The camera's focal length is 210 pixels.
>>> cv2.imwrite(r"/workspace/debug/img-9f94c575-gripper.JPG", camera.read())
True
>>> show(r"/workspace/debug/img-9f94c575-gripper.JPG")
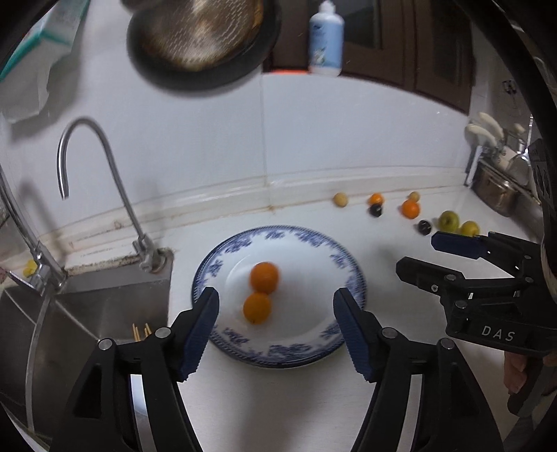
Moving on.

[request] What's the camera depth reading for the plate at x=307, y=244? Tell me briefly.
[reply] 31.7 centimeters.
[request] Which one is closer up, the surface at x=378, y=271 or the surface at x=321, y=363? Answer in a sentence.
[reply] It's the surface at x=321, y=363.
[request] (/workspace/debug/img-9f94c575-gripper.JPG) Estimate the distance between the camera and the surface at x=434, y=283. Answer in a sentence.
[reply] It's about 10.4 centimeters away.
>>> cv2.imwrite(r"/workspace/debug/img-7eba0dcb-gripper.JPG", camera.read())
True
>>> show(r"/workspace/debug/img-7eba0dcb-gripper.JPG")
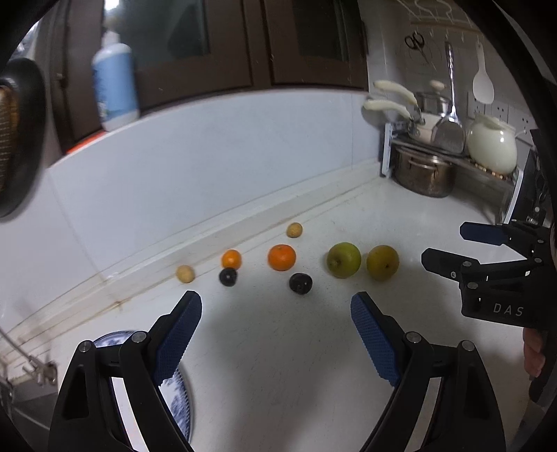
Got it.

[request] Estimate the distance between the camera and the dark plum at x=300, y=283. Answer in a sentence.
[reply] I'd estimate 26.7 centimeters.
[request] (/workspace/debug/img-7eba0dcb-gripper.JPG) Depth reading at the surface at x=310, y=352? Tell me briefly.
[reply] Around 20.9 centimeters.
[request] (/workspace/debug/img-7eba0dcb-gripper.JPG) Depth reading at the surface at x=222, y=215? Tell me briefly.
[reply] Approximately 35.2 centimeters.
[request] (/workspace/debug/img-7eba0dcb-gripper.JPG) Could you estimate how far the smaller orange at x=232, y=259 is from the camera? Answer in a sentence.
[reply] It's roughly 31.3 centimeters from the lens.
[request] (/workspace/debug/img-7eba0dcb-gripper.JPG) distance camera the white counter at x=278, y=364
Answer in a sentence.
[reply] It's about 20.1 centimeters away.
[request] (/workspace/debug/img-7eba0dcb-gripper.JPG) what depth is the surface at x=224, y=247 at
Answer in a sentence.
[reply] The camera is 36.5 centimeters from the surface at x=224, y=247.
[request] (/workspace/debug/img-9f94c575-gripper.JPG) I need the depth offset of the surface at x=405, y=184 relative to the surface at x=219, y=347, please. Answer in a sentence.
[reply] Depth difference is 26.4 centimeters.
